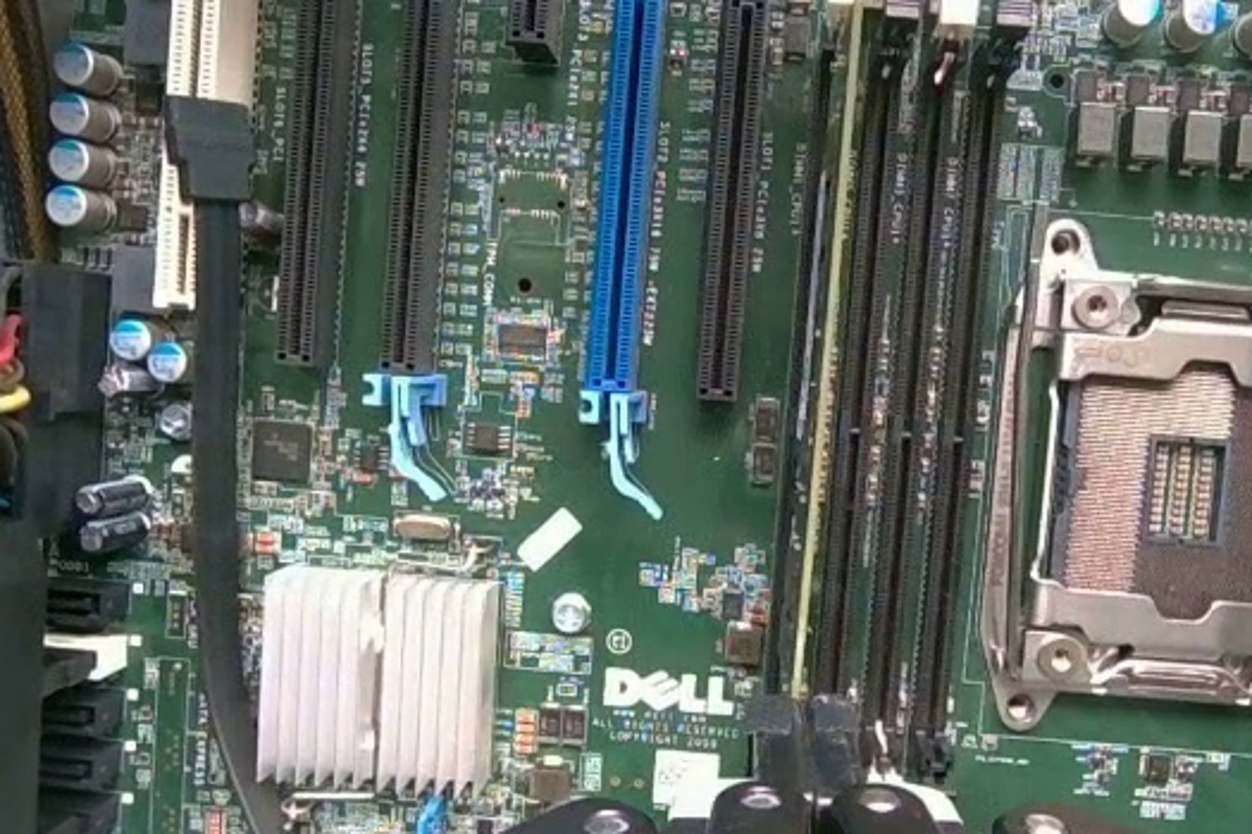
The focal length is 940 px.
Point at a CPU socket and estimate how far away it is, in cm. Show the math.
Pixel: (1188, 422)
Edge pixels: (1167, 696), (1201, 283)
Size in the image = √((1201 − 1167)² + (696 − 283)²) = 414 px
Physical size ≈ 8.3 cm
Distance = focal length × physical size ÷ size in the image = 940 × 8.3 ÷ 414 = 18.8 cm
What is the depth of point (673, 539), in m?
0.192
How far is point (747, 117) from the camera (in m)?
0.183
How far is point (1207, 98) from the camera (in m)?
0.187
